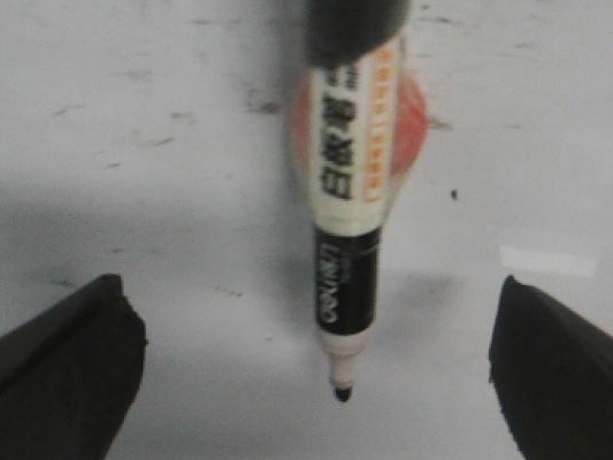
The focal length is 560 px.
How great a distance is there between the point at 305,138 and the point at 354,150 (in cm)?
1.3

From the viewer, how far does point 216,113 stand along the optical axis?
134mm

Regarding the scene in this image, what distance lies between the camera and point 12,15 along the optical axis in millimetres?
124

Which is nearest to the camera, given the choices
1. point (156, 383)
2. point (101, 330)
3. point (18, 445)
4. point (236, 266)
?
point (18, 445)

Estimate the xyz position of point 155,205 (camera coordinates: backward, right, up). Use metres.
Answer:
(-0.152, -0.040, 0.007)

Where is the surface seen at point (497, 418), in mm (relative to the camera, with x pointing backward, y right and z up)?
(-192, 63, -62)

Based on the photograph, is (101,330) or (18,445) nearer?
(18,445)

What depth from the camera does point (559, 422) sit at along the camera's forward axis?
3.80 inches

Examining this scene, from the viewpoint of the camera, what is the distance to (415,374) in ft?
0.60

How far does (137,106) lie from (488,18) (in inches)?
3.23

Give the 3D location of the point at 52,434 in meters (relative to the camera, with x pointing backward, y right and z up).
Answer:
(-0.089, -0.038, -0.030)

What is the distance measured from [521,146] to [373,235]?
4.7cm

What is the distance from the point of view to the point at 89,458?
103mm

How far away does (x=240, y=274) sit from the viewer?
0.16 meters

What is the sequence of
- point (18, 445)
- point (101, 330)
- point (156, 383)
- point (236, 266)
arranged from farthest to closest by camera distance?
point (156, 383), point (236, 266), point (101, 330), point (18, 445)

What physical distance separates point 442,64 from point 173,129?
0.215ft

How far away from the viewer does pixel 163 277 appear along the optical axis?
167 mm

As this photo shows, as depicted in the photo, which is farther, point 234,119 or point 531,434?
point 234,119

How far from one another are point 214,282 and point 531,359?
92 mm

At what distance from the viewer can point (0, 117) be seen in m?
0.14

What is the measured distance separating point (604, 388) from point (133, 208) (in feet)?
0.38

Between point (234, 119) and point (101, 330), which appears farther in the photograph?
point (234, 119)

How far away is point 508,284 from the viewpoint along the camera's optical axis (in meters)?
0.12
